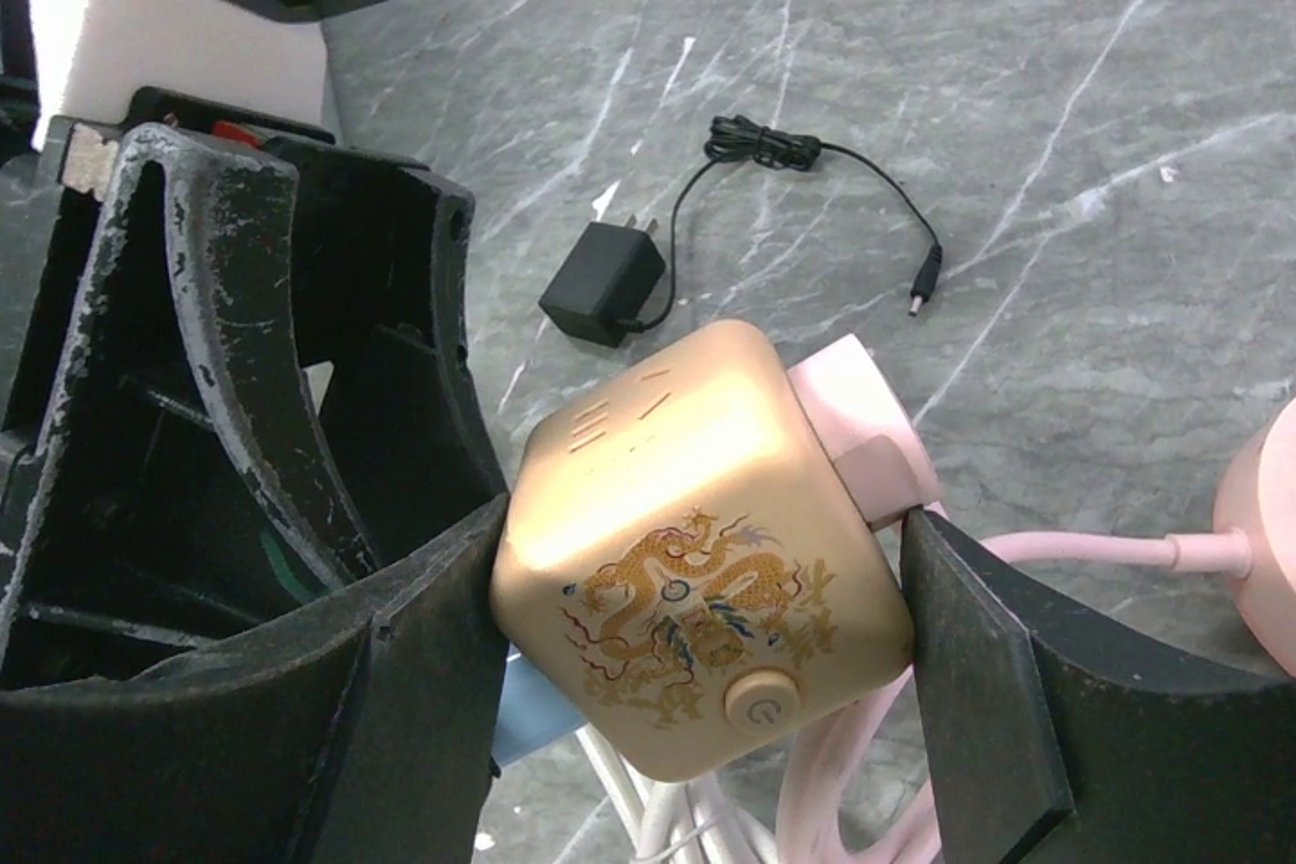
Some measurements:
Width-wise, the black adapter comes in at four centimetres.
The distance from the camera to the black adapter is thirty-four centimetres.
